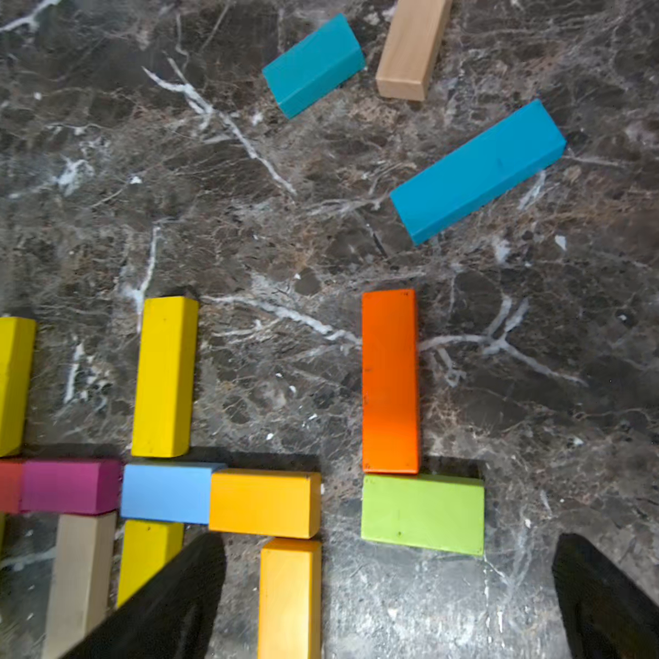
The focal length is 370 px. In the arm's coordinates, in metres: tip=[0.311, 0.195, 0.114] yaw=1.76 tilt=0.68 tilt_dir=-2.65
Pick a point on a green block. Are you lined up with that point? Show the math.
Green block: pixel (423, 513)
Going straight down, the gripper lands at: (431, 483)
Gap right in the image ≈ -0.004 m
Gap up in the image ≈ -0.012 m
Image right, in the arm's axes = (cos(yaw), sin(yaw)) = (cos(1.76), sin(1.76)) = (-0.188, 0.982)
Image up, in the arm's axes = (-sin(yaw), cos(yaw)) = (-0.982, -0.188)
Move = gap right * image right + gap up * image up = -0.004 * (-0.188, 0.982) + (-0.012) * (-0.982, -0.188) = (0.013, -0.002) m
Goal = tip + move = (0.311, 0.195) + (0.013, -0.002) = (0.324, 0.193) m
Distance to move = sqrt(0.013^2 + (-0.002)^2) = 0.013 m
Lined up (within 0.02 m)? 0.013 < 0.02, so yes
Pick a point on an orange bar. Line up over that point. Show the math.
Orange bar: pixel (389, 381)
Going straight down, the gripper lands at: (431, 483)
Gap right in the image ≈ -0.021 m
Gap up in the image ≈ 0.047 m
Image right, in the arm's axes = (cos(yaw), sin(yaw)) = (cos(1.76), sin(1.76)) = (-0.188, 0.982)
Image up, in the arm's axes = (-sin(yaw), cos(yaw)) = (-0.982, -0.188)
Move = gap right * image right + gap up * image up = -0.021 * (-0.188, 0.982) + 0.047 * (-0.982, -0.188) = (-0.042, -0.029) m
Goal = tip + move = (0.311, 0.195) + (-0.042, -0.029) = (0.269, 0.166) m
Distance to move = sqrt((-0.042)^2 + (-0.029)^2) = 0.051 m
Lined up before moving (within 0.02 m)? 0.051 >= 0.02, so no
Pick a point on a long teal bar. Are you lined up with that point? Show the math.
Long teal bar: pixel (477, 171)
Going straight down, the gripper lands at: (431, 483)
Gap right in the image ≈ 0.028 m
Gap up in the image ≈ 0.150 m
Image right, in the arm's axes = (cos(yaw), sin(yaw)) = (cos(1.76), sin(1.76)) = (-0.188, 0.982)
Image up, in the arm's axes = (-sin(yaw), cos(yaw)) = (-0.982, -0.188)
Move = gap right * image right + gap up * image up = 0.028 * (-0.188, 0.982) + 0.150 * (-0.982, -0.188) = (-0.153, -0.001) m
Goal = tip + move = (0.311, 0.195) + (-0.153, -0.001) = (0.158, 0.194) m
Distance to move = sqrt((-0.153)^2 + (-0.001)^2) = 0.153 m
Lined up (within 0.02 m)? 0.153 >= 0.02, so no
